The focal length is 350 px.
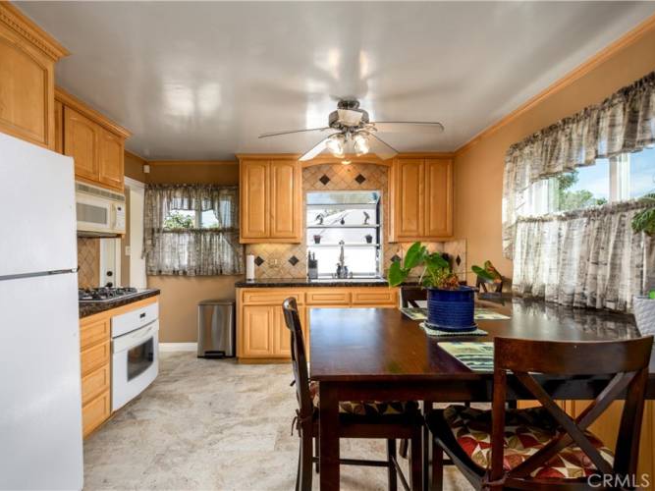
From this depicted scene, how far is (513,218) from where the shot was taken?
2999mm

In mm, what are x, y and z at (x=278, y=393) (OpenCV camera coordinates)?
(-445, 1322, 3148)

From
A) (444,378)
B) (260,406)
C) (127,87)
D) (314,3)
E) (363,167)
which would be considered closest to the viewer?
(444,378)

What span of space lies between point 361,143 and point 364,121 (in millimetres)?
155

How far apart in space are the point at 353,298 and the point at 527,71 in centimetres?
259

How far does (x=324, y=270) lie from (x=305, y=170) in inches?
52.7

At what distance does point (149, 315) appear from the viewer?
3.04 metres

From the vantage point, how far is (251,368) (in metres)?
3.81

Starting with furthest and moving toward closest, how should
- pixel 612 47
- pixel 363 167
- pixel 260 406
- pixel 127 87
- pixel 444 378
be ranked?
pixel 363 167, pixel 260 406, pixel 127 87, pixel 612 47, pixel 444 378

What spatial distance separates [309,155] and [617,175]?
6.50ft

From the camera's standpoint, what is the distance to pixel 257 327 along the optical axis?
12.9 feet

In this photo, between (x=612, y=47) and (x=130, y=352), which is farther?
(x=130, y=352)

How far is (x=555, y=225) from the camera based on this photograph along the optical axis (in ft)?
8.32

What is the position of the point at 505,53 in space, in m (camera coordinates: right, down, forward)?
(1.04, -1.13, 2.12)

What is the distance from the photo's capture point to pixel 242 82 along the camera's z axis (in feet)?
7.86

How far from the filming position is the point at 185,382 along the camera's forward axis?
11.1 ft

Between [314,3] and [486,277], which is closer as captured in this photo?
[314,3]

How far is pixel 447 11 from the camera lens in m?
1.73

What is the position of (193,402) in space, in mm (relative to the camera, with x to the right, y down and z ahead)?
(-1129, 1319, 2934)

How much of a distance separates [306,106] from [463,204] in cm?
227

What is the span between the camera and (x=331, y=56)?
2.07 metres

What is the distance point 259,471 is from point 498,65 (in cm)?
284

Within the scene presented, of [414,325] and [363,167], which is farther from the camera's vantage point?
[363,167]
